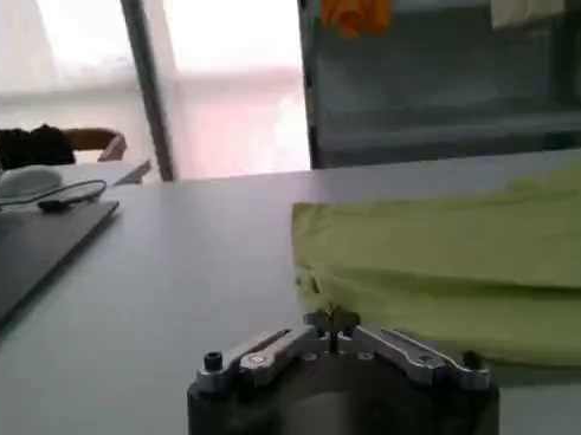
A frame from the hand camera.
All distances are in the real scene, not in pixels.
I want to know how far the spot at x=111, y=181 is from the spot at x=97, y=388.
In the real scene, the spot at x=111, y=181 and the spot at x=97, y=388 are separated by 53.6 cm, point to point.
Please estimate how far the spot at x=414, y=324 lies from the spot at x=182, y=232.
The spot at x=182, y=232 lies at a distance from the spot at x=414, y=324 of about 29.4 cm.
How far is the spot at x=525, y=241 from me, looking through this camera?
In this image, the depth of the spot at x=525, y=241 is roughly 35.5 cm.
I'd like the distance from the camera to the spot at x=414, y=324.
The distance from the camera to the spot at x=414, y=324 is 26.2 cm.
is the spot at x=97, y=388 nearer to camera compared to the spot at x=182, y=232
Reply YES or NO.
YES.
What depth would a depth sensor at the camera report for the spot at x=111, y=181?
The spot at x=111, y=181 is at a depth of 71.1 cm.
Which is further off, the spot at x=563, y=183 or the spot at x=175, y=343?
Looking at the spot at x=563, y=183 and the spot at x=175, y=343, the one further back is the spot at x=563, y=183.
